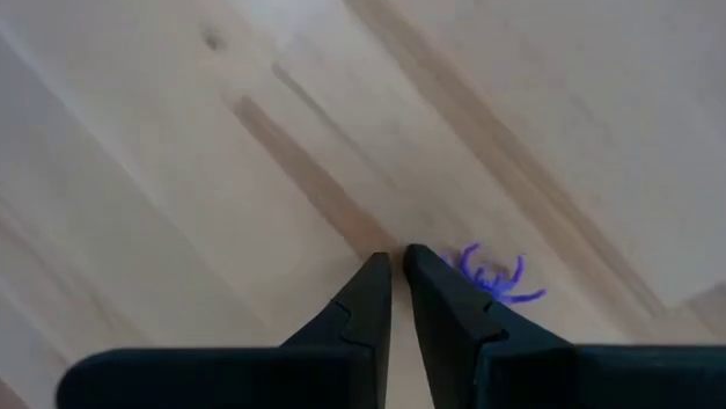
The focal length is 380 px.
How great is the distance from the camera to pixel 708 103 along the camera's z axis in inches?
3.02

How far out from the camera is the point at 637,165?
0.083m

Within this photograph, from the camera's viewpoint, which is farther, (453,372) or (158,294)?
(158,294)

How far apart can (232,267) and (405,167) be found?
0.210 ft

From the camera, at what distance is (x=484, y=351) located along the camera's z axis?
5.8 centimetres

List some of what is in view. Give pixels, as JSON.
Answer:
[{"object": "purple spider", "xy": [497, 289]}]

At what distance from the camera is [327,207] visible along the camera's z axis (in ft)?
0.345

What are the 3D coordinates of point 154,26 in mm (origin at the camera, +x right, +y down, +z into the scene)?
(-56, -48, 101)

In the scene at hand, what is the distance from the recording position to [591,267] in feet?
0.304

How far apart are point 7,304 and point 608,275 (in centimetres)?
21.2

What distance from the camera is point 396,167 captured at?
9.7 cm

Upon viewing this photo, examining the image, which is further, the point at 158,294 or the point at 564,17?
the point at 158,294

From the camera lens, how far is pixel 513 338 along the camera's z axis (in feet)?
0.197

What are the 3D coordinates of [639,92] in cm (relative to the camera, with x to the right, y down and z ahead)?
(5.9, -2.4, 7.9)

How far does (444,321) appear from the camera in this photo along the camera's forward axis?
2.96 inches

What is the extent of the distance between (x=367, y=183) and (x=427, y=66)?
0.107 feet

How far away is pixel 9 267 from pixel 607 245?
20.1 cm

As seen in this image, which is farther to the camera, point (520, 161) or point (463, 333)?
point (520, 161)
